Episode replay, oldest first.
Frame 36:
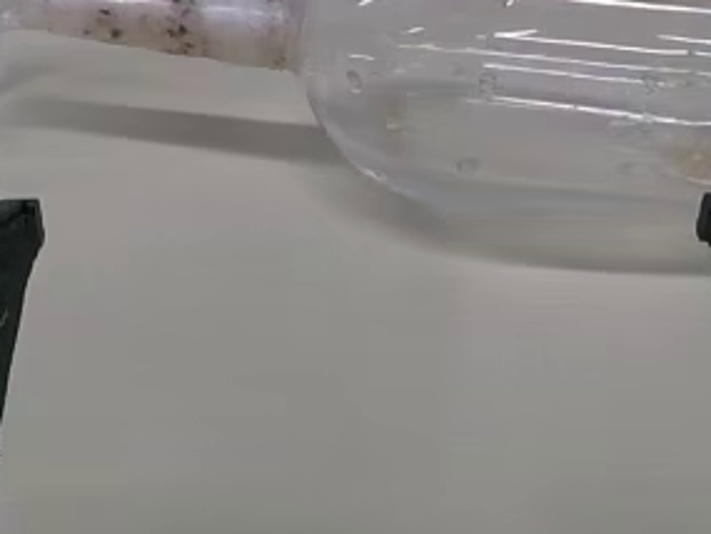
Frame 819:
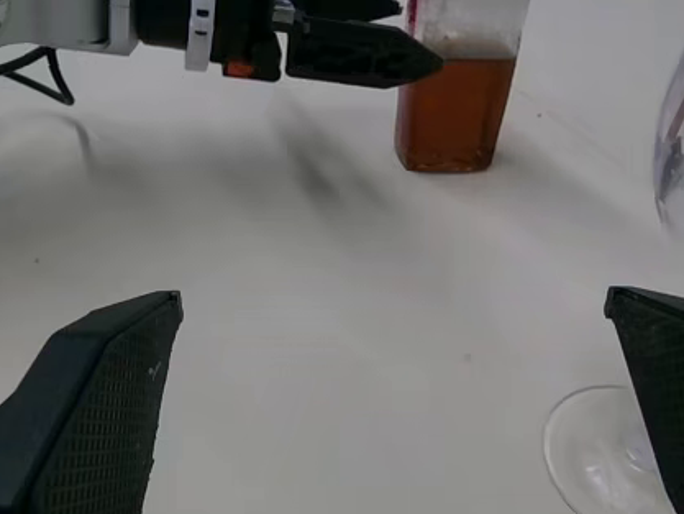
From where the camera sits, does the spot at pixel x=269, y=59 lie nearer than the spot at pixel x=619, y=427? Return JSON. {"estimate": false}
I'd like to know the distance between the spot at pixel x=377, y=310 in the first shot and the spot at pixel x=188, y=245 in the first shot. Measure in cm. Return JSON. {"estimate_cm": 4.0}
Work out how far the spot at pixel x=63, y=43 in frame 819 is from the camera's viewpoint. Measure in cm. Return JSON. {"estimate_cm": 28.6}
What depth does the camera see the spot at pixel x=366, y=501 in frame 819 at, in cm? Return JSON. {"estimate_cm": 20.4}
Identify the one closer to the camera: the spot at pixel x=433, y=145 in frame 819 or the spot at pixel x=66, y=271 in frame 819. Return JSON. {"estimate": "spot at pixel x=66, y=271 in frame 819"}
